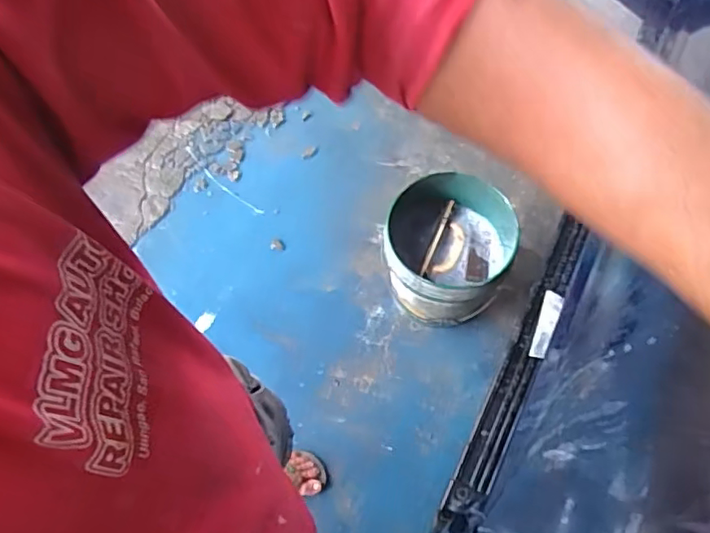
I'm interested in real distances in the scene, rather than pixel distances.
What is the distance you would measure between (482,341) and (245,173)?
908 mm

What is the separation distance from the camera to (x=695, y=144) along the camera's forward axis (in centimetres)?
21.7

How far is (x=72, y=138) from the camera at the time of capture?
0.764 ft

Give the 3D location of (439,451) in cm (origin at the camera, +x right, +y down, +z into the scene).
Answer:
(21.4, 46.9, 148.1)

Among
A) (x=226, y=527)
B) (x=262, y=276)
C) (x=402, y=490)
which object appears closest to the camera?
(x=226, y=527)

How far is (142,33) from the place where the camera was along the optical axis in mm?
219

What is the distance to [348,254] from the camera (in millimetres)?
1718

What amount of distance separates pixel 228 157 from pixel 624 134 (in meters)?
1.753

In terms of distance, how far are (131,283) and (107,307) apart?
2.1 centimetres

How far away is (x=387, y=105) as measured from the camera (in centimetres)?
190.9

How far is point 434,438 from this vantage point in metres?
1.498

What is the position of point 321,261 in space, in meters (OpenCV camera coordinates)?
(-0.100, -0.016, 1.718)

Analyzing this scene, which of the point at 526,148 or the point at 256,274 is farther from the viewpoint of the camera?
the point at 256,274

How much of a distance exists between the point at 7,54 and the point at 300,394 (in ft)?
4.590

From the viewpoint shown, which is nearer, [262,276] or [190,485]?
[190,485]

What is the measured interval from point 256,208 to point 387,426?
2.528ft

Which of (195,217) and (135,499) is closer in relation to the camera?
(135,499)

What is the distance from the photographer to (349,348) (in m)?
1.584

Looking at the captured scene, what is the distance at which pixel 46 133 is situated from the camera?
22.0 cm

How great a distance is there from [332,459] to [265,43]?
4.431 feet

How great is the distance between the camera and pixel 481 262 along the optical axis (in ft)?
4.793

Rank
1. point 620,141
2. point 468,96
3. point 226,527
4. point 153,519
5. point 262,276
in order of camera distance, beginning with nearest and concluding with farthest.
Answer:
point 620,141, point 468,96, point 153,519, point 226,527, point 262,276

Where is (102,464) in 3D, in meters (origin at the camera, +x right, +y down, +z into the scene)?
(-0.105, 0.082, 0.243)
